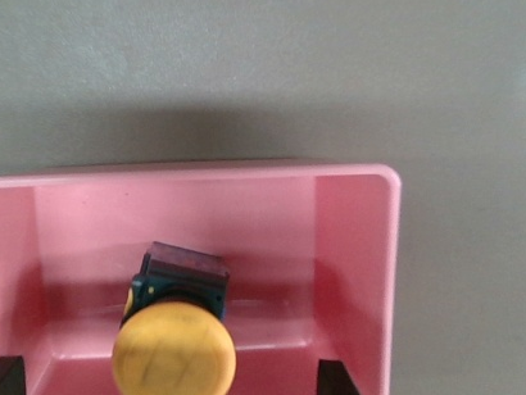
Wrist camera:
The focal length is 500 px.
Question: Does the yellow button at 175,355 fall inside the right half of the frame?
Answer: no

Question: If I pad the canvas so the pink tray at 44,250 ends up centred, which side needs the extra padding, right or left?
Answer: left

